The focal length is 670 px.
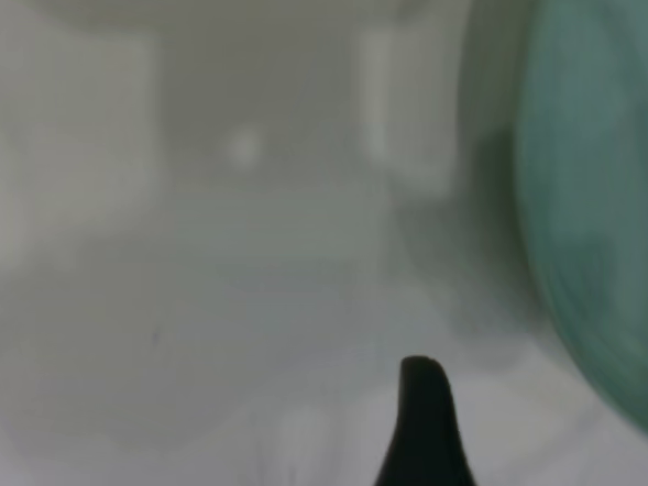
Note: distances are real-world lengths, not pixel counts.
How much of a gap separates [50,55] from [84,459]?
4.09 inches

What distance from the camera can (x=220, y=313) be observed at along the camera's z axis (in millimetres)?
177

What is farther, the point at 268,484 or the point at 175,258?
the point at 268,484

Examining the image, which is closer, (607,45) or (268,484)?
(607,45)

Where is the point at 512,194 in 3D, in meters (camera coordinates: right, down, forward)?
(0.051, -0.013, 0.182)

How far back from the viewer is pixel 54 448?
0.179 metres

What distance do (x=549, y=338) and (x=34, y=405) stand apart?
0.142 metres

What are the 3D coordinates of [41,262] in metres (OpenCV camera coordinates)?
(-0.069, 0.005, 0.166)

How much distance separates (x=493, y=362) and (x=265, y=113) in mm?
96

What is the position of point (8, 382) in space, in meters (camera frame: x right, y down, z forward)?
(-0.080, 0.035, 0.172)

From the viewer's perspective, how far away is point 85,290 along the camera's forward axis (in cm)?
17.0

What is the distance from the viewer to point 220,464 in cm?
18.8

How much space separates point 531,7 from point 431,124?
0.036 metres

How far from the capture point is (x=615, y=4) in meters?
0.167

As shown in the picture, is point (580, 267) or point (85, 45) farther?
point (580, 267)

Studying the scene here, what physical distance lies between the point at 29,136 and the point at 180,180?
0.036 meters

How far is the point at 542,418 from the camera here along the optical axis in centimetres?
20.2

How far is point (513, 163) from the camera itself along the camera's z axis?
17.9cm

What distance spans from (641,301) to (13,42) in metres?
0.175

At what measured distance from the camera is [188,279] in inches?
6.83

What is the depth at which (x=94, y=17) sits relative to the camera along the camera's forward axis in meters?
0.155
